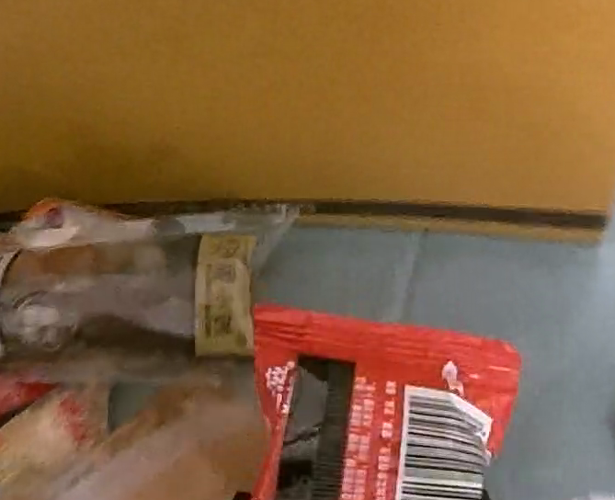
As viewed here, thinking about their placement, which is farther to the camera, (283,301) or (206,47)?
(283,301)

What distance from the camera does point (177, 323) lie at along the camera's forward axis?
152 mm

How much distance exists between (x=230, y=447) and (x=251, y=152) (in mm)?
82

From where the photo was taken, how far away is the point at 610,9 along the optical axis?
0.09 m

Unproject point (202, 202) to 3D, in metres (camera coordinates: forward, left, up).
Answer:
(0.196, 0.037, 0.017)

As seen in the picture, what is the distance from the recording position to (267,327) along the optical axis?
125mm

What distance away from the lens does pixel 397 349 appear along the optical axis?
0.12 metres

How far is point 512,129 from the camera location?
0.13 metres

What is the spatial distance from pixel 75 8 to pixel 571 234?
15.0 cm

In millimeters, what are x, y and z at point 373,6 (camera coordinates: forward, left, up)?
(106, -12, 49)

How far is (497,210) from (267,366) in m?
0.09

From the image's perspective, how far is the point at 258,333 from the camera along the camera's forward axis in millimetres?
124

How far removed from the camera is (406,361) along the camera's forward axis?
114 mm

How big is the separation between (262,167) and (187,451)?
0.08 metres

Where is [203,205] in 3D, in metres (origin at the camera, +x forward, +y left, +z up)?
(0.197, 0.036, 0.016)

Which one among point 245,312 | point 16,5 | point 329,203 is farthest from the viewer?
point 329,203

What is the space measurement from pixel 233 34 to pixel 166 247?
0.07 meters

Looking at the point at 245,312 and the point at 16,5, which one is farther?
the point at 245,312

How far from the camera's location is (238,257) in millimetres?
162

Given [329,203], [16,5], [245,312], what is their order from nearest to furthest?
1. [16,5]
2. [245,312]
3. [329,203]

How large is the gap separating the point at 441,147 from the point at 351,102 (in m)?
0.03

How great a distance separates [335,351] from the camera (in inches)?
4.66

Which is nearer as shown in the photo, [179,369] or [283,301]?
[179,369]
